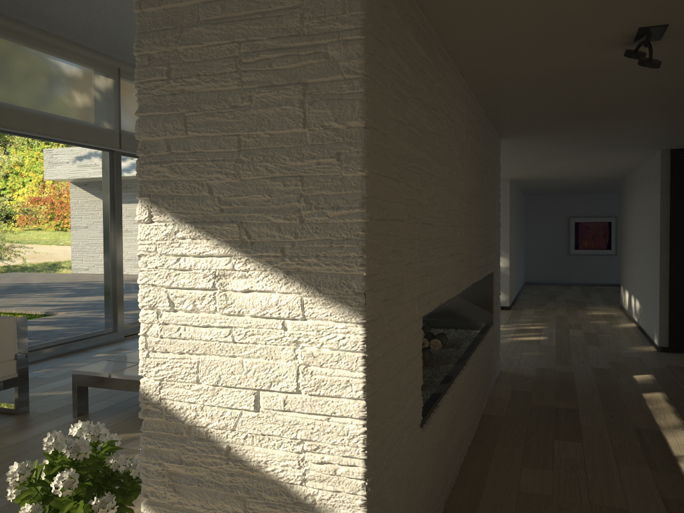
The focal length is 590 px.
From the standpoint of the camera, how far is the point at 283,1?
153cm

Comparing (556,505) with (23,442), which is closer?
(556,505)

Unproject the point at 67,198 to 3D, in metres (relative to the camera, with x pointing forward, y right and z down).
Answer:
(5.84, -2.70, -0.49)

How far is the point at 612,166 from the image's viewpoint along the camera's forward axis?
7.16 m

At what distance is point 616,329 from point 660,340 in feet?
4.38

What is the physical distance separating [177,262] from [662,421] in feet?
10.9

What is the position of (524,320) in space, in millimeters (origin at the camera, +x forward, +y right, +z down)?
(7779, 2399, 947)

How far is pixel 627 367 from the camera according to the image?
16.7ft

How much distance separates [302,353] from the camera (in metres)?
1.54

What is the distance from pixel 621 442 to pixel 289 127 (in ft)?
9.25

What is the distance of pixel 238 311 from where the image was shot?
1.60 metres

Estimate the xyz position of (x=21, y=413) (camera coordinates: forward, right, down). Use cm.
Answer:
(388, -210, 108)

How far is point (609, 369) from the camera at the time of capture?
5055mm

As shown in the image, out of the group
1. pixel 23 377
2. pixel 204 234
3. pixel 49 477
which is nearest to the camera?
pixel 204 234

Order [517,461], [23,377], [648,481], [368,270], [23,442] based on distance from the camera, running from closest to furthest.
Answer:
[368,270]
[648,481]
[517,461]
[23,442]
[23,377]

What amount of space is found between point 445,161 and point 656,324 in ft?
14.7

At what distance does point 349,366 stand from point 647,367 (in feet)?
14.9

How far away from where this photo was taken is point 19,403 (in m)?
3.86

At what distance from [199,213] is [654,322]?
5666mm

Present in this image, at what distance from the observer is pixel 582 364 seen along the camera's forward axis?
5236 mm

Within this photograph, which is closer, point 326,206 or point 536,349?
point 326,206

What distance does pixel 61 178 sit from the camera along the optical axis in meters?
5.76

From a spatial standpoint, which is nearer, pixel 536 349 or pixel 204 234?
pixel 204 234
